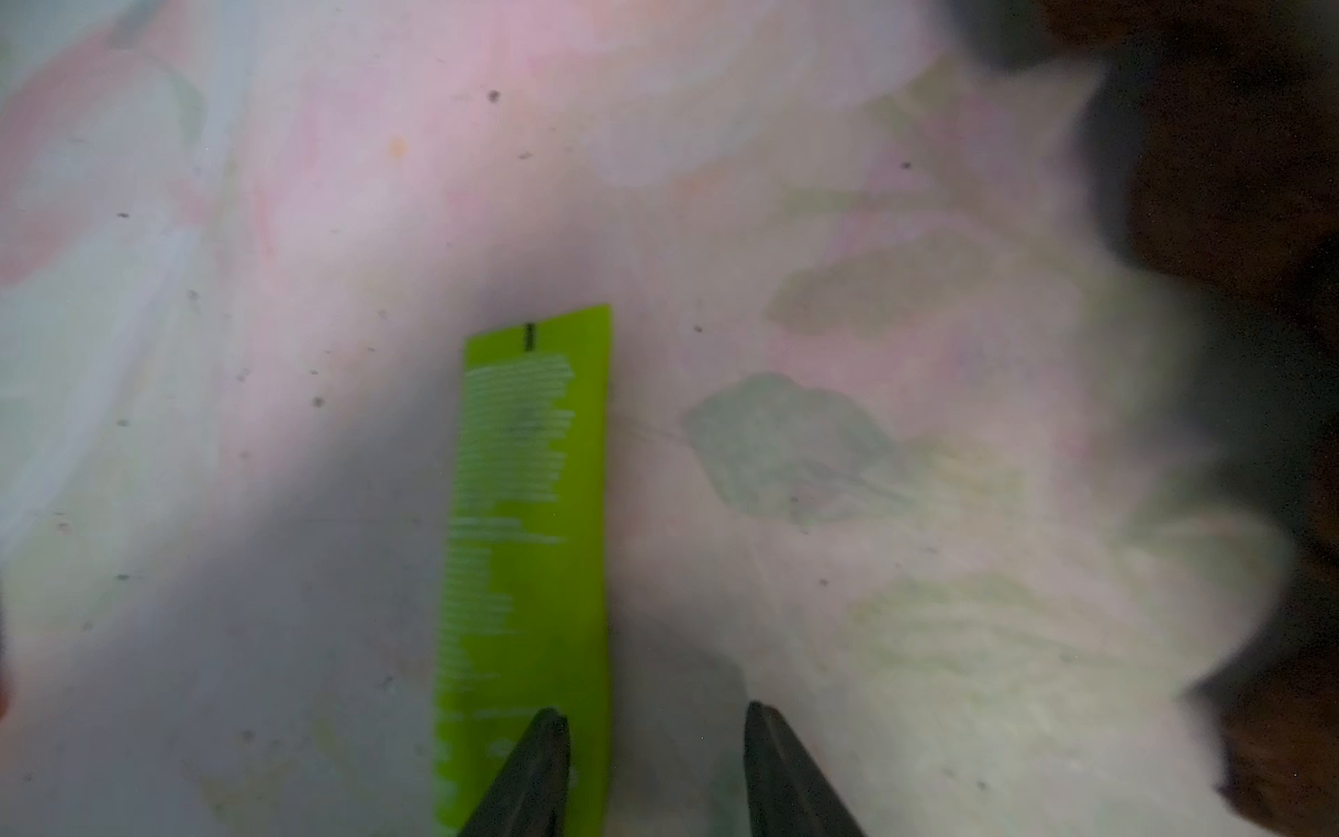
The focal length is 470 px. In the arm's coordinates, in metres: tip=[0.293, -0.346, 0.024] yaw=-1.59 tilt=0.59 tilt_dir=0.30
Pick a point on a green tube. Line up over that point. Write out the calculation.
Green tube: at (530, 522)
Going straight down, the gripper lands at: (670, 677)
Error right in the image ~ -0.026 m
Error up in the image ~ 0.034 m
Image right, in the arm's axes = (cos(yaw), sin(yaw)) = (cos(-1.59), sin(-1.59)) = (-0.019, -1.000)
Image up, in the arm's axes = (-sin(yaw), cos(yaw)) = (1.000, -0.019)
Move = error right * image right + error up * image up = -0.026 * (-0.019, -1.000) + 0.034 * (1.000, -0.019) = (0.034, 0.025) m
New position = tip + move = (0.293, -0.346) + (0.034, 0.025) = (0.327, -0.321) m
Length of the move = sqrt(0.034**2 + 0.025**2) = 0.042 m
Already lined up (within 0.02 m)? 0.042 >= 0.02, so no
